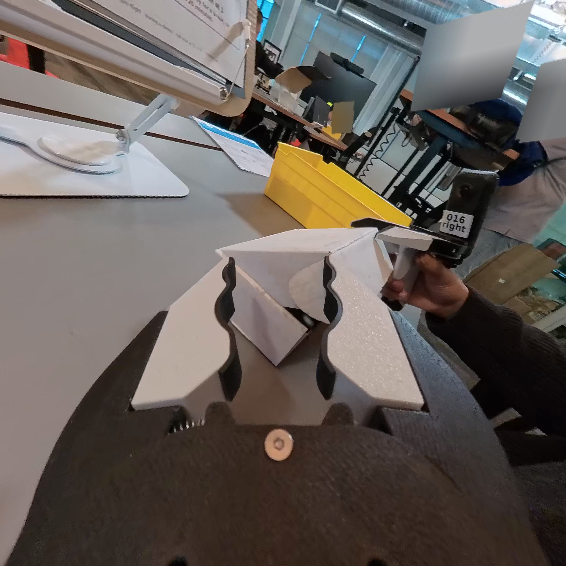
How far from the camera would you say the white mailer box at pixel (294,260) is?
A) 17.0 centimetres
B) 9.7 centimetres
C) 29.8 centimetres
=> A
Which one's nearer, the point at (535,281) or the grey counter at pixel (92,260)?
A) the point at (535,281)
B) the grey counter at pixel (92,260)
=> B
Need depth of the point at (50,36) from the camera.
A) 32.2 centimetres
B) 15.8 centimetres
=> B
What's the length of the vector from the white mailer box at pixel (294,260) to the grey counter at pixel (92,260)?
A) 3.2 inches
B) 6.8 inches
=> B
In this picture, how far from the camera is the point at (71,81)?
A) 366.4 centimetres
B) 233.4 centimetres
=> B
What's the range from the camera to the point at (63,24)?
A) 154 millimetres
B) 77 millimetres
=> A
